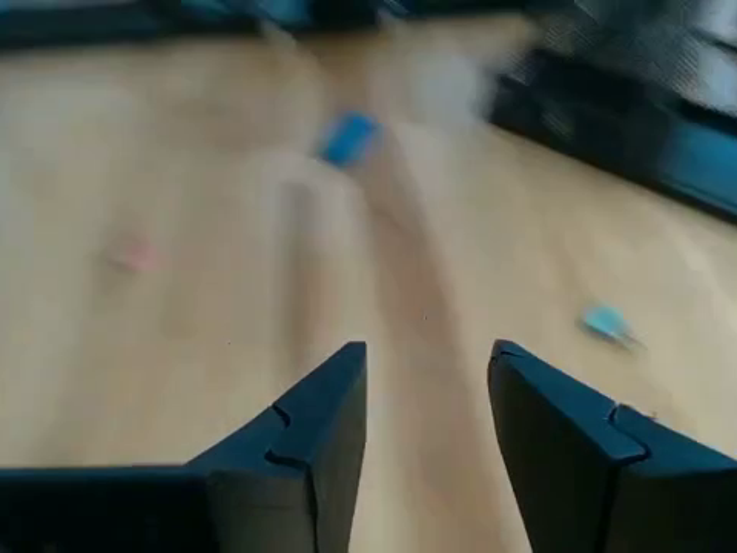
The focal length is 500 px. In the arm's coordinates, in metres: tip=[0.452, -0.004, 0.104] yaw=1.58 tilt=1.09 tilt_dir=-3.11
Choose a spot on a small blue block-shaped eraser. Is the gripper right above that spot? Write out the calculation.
Small blue block-shaped eraser: pixel (341, 154)
Where the gripper would land: (424, 522)
Error right in the image ≈ -0.047 m
Error up in the image ≈ 0.228 m
Image right, in the arm's axes = (cos(yaw), sin(yaw)) = (cos(1.58), sin(1.58)) = (-0.009, 1.000)
Image up, in the arm's axes = (-sin(yaw), cos(yaw)) = (-1.000, -0.009)
Move = error right × image right + error up × image up = -0.047 × (-0.009, 1.000) + 0.228 × (-1.000, -0.009) = (-0.228, -0.049) m
Goal = tip + move = (0.452, -0.004) + (-0.228, -0.049) = (0.224, -0.053) m
Distance to move = √((-0.228)² + (-0.049)²) = 0.233 m
Lined up (within 0.02 m)? 0.233 ≥ 0.02, so no
